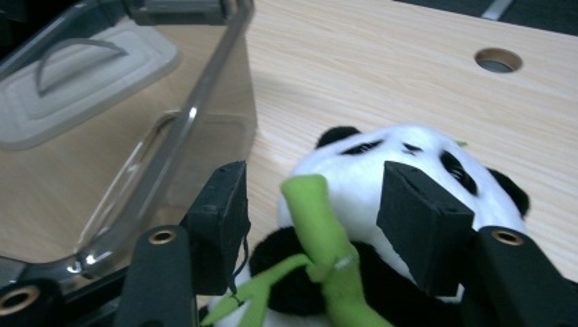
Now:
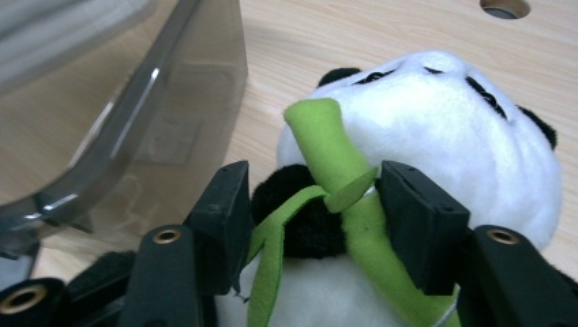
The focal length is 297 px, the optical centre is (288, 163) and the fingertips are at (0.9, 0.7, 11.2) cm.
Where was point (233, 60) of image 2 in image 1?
[245, 111]
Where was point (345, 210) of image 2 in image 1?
[323, 279]
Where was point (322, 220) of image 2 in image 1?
[304, 286]
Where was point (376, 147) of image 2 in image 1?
[358, 218]
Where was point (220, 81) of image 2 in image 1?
[233, 130]
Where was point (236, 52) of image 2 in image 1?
[247, 103]
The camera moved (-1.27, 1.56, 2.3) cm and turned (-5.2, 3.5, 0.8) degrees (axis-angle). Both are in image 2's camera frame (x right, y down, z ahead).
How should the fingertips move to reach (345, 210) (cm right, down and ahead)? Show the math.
Match in image 1: (323, 279)
Lens distortion: small
Corrected for the turn = (323, 279) rotated by (5.2, -3.5, -0.8) degrees = (305, 248)
Parallax in x = 305 - 345 = -40 px
Pixels from centre = 305 - 288 = 17 px
Depth = (focal length * move right - pixels from centre * move ahead) / parallax = (297 * (-1.27) - 17 * 2.3) / (-40) = (-377.19 - 39.1) / (-40) = -416.29 / (-40) = 10.4 cm
Right of the camera = (x - centre x) * depth / focal length = (345 - 288) * 10.4 / 297 = 2.0 cm
Down from the camera = (y - centre y) * depth / focal length = (210 - 163) * 10.4 / 297 = 1.6 cm
Offset = (right, down, depth) - fingertips = (2.0, 1.6, 10.4) - (0.9, 0.7, 11.2) = (1.1, 0.9, -0.8) cm
If I closed now, would that point be between the fingertips? yes
